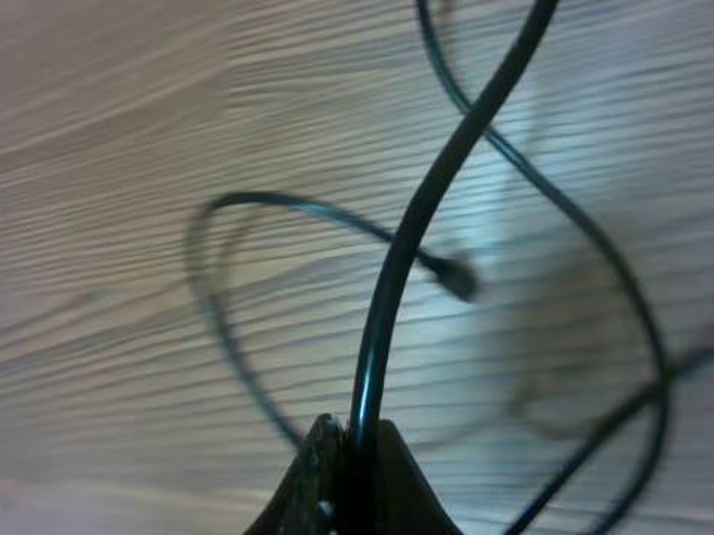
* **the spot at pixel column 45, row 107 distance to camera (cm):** 28.8
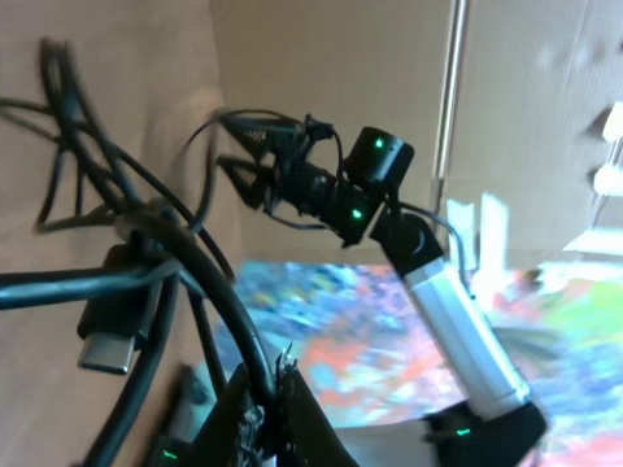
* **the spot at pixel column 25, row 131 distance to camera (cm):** 32.7
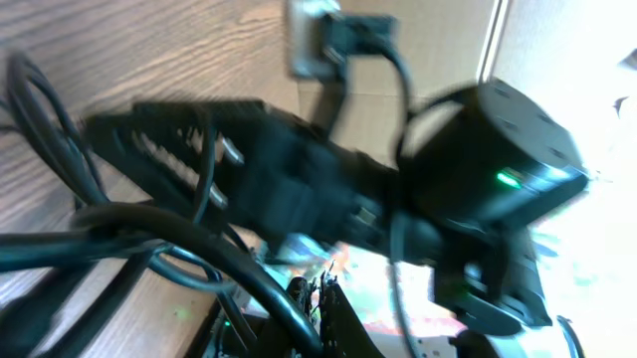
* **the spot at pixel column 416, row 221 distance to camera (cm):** 18.9
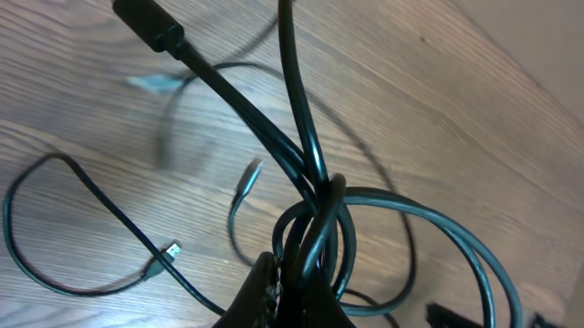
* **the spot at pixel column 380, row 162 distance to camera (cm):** 43.5
